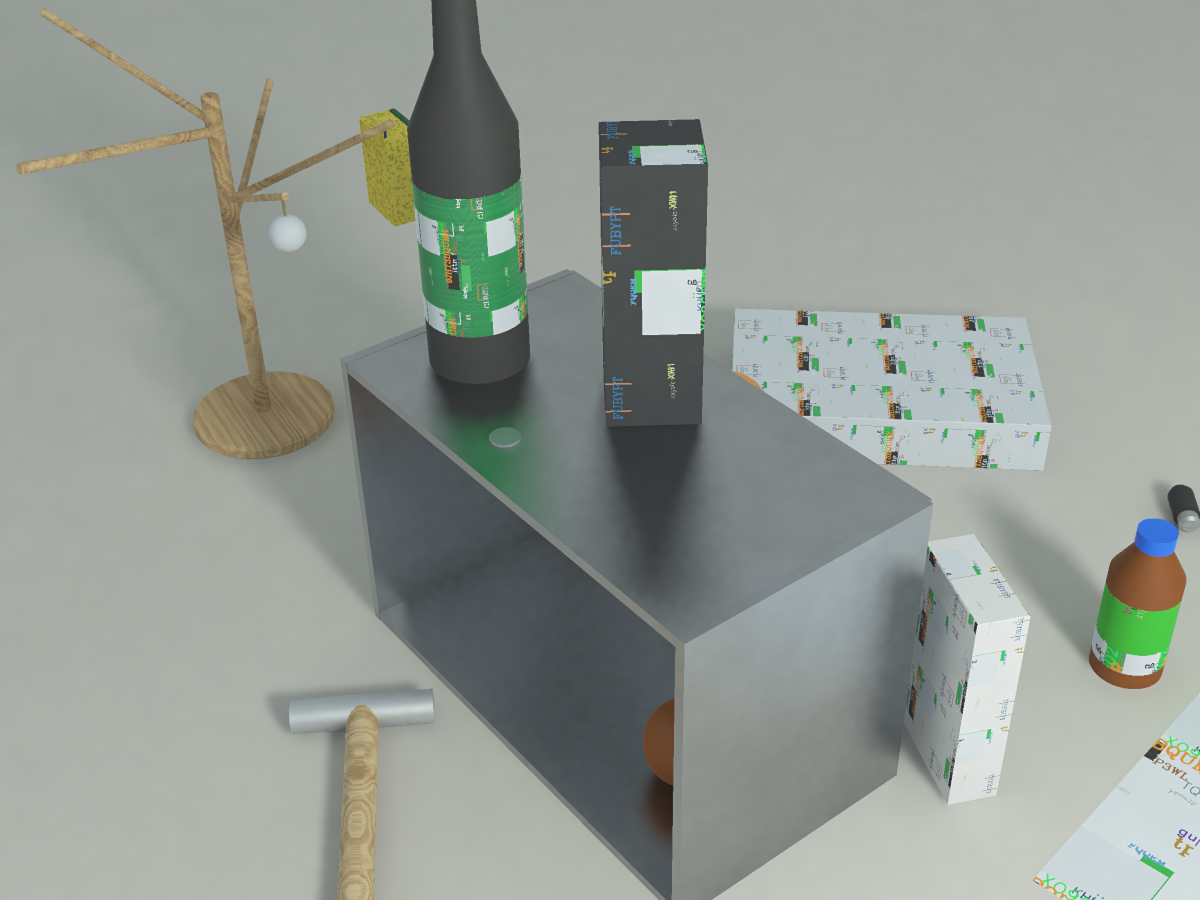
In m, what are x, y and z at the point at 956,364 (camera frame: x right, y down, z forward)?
(0.347, -0.083, 1.543)

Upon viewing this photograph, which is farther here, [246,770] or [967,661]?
[246,770]

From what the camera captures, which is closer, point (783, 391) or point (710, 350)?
point (783, 391)

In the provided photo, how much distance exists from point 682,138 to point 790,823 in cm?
48.1

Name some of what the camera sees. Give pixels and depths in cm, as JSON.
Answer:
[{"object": "coin", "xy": [504, 437], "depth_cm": 110.1}, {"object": "box", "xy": [904, 383], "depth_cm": 151.8}]

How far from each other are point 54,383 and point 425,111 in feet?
2.473

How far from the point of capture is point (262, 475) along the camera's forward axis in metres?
1.505

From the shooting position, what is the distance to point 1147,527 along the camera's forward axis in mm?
1201

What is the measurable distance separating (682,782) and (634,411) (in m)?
0.260

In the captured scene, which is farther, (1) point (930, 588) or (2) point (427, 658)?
(2) point (427, 658)

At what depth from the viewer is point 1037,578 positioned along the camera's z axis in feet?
4.480

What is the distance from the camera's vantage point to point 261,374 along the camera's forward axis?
5.055ft

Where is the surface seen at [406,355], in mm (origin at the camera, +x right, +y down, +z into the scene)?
(-146, -71, 1193)

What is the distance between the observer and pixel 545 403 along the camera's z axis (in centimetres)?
113.8

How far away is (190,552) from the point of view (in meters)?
1.414

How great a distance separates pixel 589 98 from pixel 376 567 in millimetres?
1079

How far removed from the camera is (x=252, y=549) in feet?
4.644

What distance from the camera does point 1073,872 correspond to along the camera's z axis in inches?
43.77
